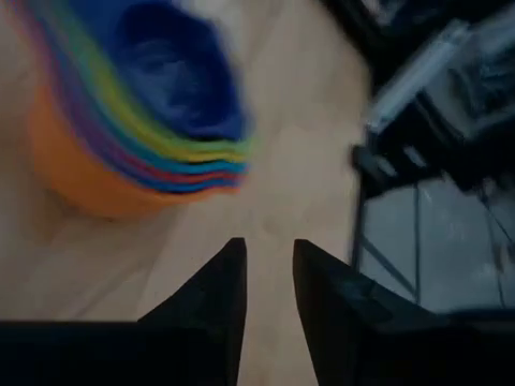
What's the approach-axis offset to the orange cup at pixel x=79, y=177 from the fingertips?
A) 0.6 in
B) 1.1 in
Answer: B
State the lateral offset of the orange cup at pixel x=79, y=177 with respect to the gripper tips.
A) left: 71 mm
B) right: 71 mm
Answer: A
